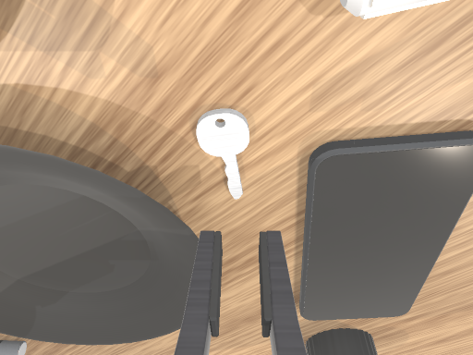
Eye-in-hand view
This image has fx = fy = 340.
For alignment with the phone, the direction of travel is right.
The forward distance from the fingertips along the tool axis to the key is 4.6 cm.
The horizontal offset in the image from the tool tip to the key is 0.6 cm to the left.
For alignment with the plate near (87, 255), the direction of travel is left.
